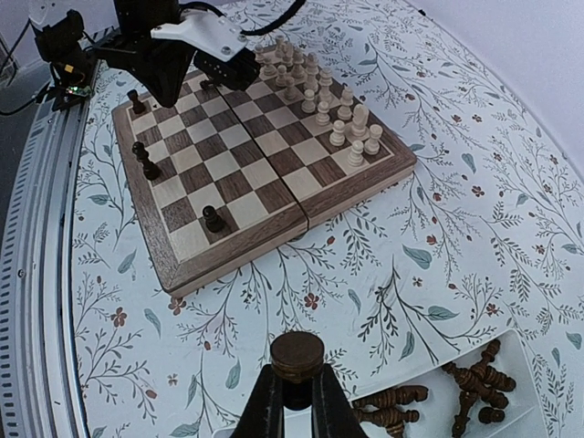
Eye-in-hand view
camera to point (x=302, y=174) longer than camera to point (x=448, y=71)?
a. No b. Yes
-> a
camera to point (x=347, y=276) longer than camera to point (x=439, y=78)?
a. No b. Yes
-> a
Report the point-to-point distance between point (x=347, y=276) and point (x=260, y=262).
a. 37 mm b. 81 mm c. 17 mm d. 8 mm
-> b
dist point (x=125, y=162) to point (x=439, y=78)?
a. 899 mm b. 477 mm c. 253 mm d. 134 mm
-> b
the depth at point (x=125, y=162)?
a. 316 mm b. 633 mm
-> a
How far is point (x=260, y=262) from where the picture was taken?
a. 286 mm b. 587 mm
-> a
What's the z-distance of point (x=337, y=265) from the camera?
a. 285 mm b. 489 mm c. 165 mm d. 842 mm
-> a
